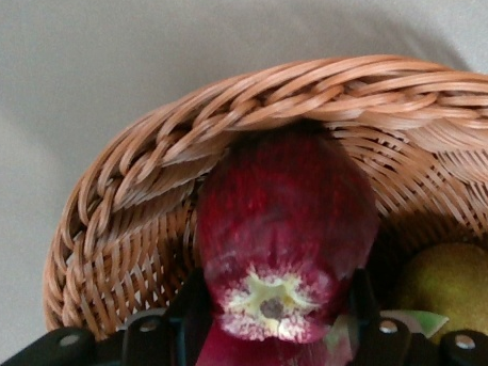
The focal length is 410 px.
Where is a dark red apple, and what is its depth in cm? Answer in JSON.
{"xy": [280, 220], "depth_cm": 12.5}
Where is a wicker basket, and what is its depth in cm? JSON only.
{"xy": [334, 96], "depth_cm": 12.4}
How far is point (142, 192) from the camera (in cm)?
15.0
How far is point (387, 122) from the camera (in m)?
0.148
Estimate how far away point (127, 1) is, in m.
0.177
